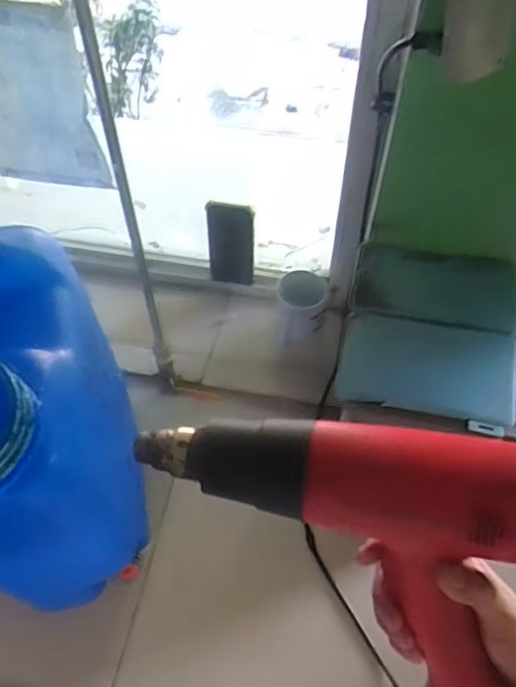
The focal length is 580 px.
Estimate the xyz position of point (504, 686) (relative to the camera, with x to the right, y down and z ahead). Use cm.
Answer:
(16.3, 22.7, 37.6)

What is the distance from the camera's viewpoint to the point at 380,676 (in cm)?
68.9

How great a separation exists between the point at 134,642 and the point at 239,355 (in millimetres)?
436

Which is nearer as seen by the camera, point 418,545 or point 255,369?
point 418,545

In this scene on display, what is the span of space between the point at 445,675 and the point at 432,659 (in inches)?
0.47

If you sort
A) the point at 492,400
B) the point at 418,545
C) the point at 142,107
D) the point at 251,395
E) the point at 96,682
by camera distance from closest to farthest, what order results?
the point at 418,545 < the point at 492,400 < the point at 96,682 < the point at 251,395 < the point at 142,107

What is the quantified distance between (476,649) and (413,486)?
12.6cm

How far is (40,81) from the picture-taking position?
2.539 feet

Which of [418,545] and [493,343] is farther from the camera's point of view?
[493,343]

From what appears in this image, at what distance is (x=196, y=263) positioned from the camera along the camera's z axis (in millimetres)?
1028

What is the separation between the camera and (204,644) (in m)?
0.72

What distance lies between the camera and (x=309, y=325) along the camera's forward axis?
2.994 ft

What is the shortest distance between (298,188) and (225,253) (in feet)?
0.53

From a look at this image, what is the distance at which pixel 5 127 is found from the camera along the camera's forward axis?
0.87 metres

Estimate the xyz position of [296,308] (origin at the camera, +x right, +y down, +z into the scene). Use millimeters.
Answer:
(60, -55, 893)

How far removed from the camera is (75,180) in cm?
94.3

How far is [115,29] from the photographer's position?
2288 millimetres

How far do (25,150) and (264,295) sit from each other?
0.44m

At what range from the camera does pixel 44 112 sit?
32.01 inches

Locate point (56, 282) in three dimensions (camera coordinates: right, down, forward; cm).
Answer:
(-20.5, -6.2, 58.7)

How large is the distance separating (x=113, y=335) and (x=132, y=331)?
0.03m

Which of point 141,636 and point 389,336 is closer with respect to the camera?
point 389,336

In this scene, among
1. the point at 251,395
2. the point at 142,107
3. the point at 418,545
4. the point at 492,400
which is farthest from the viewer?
the point at 142,107
